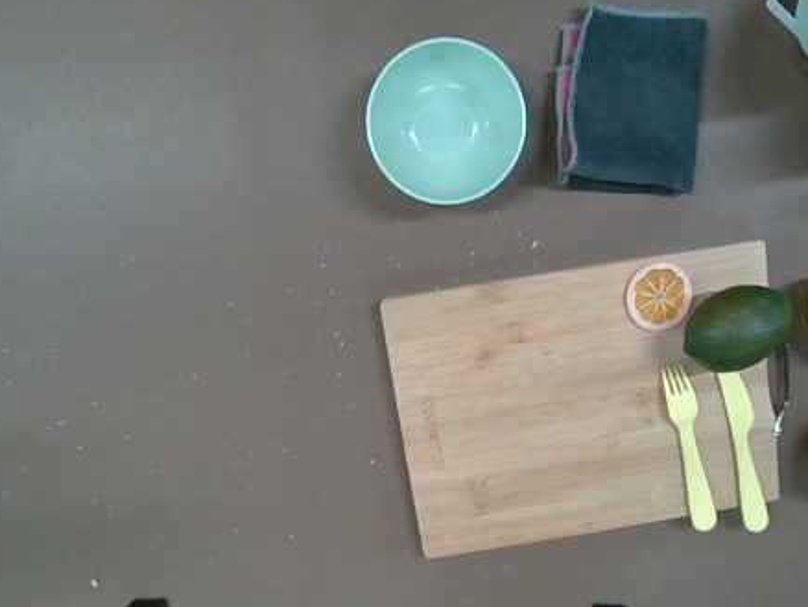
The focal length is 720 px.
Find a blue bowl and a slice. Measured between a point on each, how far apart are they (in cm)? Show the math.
Blue bowl: pixel (443, 117), depth ≈ 56.7 cm
Slice: pixel (657, 297), depth ≈ 60.0 cm
Offset in the image plane ≈ 22.9 cm
Depth offset = 60.0 − 56.7 = 3.3 cm
Total distance = √(offset in the image plane² + depth offset²) = √(22.9² + 3.3²) = 23.1 cm
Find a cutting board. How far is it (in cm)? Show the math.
Pixel: (537, 436)
Edge pixels: (571, 270), (610, 527)
Apparent size = √((610 − 571)² + (527 − 270)²) = 260 px
True size ≈ 23.6 cm
Distance = focal length × true size / apparent size = 720 × 23.6 / 260 = 65.4 cm
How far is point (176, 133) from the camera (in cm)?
57.8
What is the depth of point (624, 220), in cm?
60.4
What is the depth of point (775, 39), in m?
0.579
